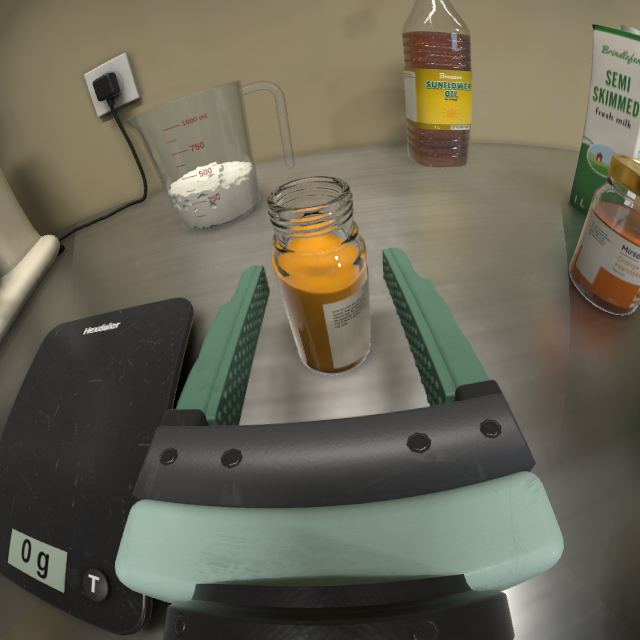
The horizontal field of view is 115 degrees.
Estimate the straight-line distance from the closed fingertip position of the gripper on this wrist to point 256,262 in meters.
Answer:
0.116

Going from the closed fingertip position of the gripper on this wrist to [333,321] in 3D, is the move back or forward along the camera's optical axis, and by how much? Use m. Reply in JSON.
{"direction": "back", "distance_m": 0.024}

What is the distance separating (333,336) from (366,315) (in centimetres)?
2.0

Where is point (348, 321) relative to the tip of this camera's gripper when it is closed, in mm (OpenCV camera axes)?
(11, 27, -20)

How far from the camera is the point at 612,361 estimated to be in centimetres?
14.6

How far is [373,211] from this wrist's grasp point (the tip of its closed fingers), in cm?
16.5

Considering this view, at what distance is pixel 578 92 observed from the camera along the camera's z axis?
0.347 metres

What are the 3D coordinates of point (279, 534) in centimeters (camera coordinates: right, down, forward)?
(-0.7, 3.5, 4.3)

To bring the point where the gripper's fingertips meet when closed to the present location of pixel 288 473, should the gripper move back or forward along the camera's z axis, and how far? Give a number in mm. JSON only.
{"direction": "back", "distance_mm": 112}

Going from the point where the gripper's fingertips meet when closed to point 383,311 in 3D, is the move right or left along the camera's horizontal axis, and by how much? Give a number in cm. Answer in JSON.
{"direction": "right", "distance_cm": 3.9}

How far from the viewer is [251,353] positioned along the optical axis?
0.125 m

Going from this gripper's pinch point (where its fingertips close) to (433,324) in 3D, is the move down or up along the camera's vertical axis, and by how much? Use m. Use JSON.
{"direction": "down", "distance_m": 0.028}

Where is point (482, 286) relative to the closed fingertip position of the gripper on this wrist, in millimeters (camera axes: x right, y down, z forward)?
(115, 2, 43)

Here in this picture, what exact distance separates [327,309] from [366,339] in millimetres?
40

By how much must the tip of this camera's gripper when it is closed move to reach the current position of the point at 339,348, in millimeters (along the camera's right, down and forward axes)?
(7, 40, -9)

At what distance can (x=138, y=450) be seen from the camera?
13.7 cm

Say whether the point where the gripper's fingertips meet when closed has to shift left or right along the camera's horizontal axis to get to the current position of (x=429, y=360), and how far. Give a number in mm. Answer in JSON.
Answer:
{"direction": "right", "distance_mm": 30}

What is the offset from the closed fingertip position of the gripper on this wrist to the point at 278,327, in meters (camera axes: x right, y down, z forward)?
(-0.030, 0.031, 0.043)

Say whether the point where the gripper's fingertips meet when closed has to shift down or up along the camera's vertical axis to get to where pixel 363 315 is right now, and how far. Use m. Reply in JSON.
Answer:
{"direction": "down", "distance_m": 0.024}

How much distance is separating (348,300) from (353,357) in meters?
0.041
